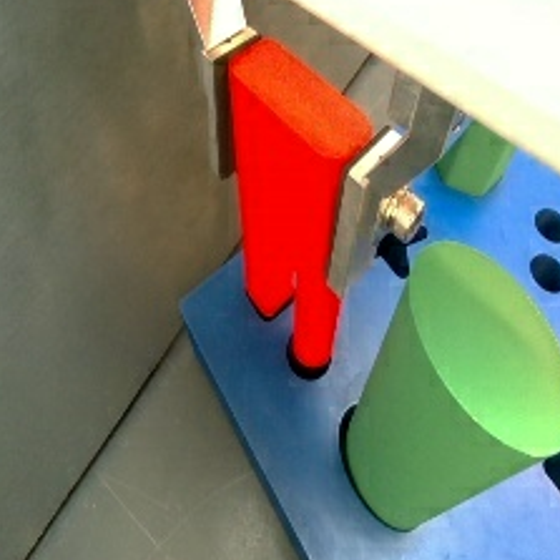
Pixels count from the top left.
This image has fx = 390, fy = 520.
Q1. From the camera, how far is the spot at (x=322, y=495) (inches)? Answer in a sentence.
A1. The camera is separated from the spot at (x=322, y=495) by 7 in.

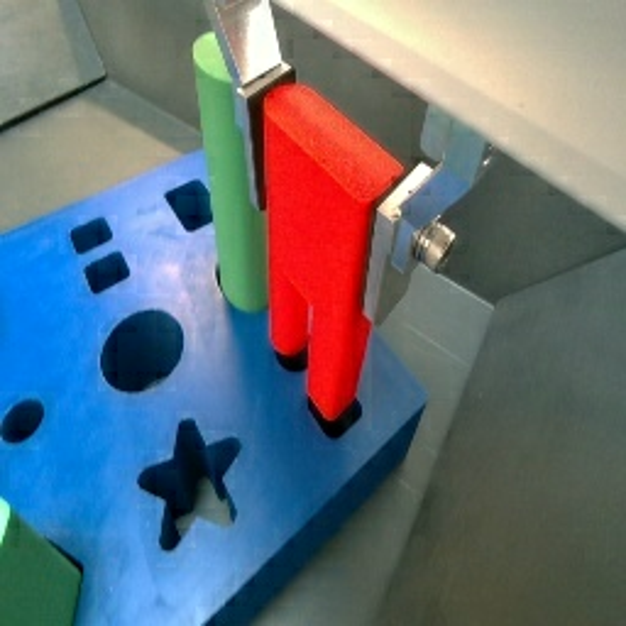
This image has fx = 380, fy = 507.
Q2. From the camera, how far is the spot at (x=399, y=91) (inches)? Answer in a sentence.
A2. The camera is separated from the spot at (x=399, y=91) by 11 in.

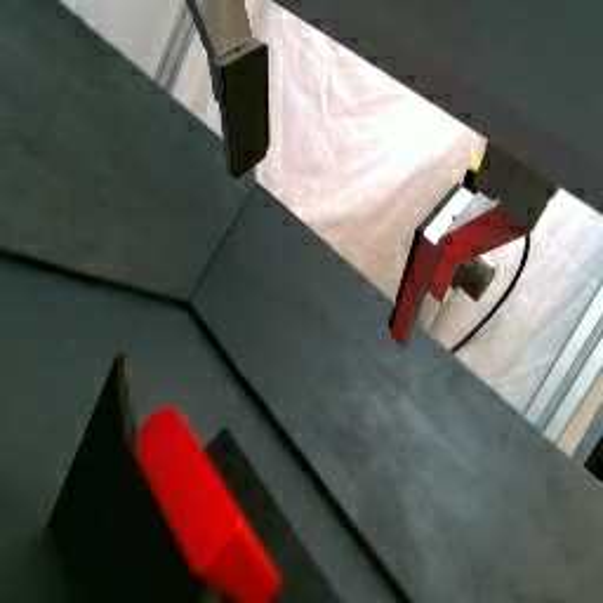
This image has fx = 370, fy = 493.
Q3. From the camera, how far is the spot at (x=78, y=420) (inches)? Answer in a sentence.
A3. The camera is separated from the spot at (x=78, y=420) by 9 in.

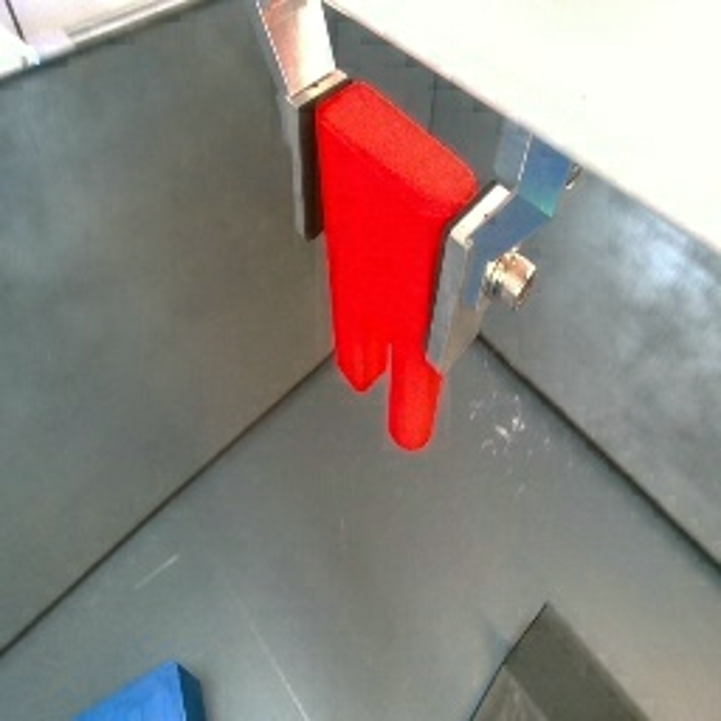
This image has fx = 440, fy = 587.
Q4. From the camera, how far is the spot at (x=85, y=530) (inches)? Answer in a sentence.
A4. The camera is separated from the spot at (x=85, y=530) by 11 in.

